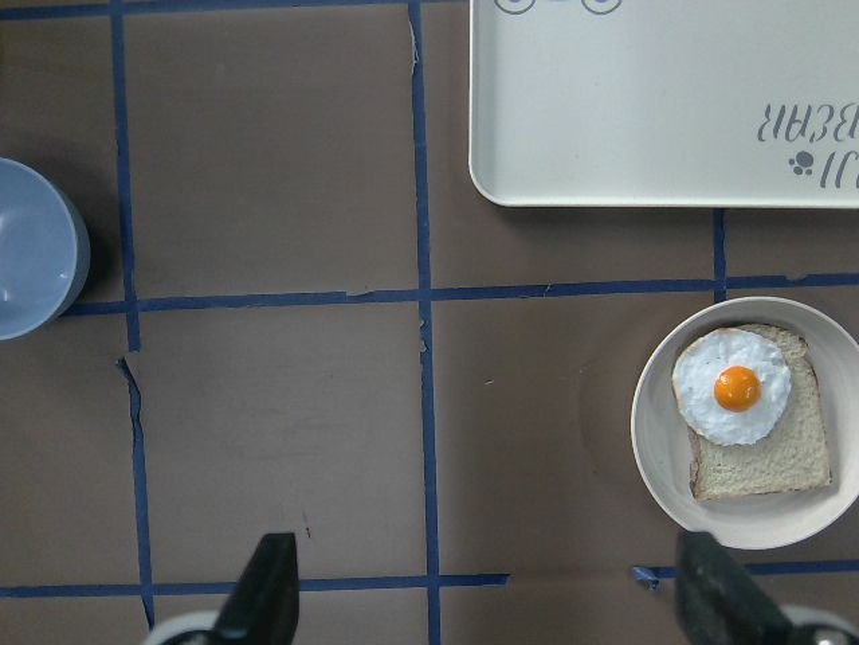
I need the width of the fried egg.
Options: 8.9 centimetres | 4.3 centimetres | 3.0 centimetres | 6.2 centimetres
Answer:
8.9 centimetres
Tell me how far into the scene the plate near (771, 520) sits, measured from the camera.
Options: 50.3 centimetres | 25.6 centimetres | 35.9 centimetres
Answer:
50.3 centimetres
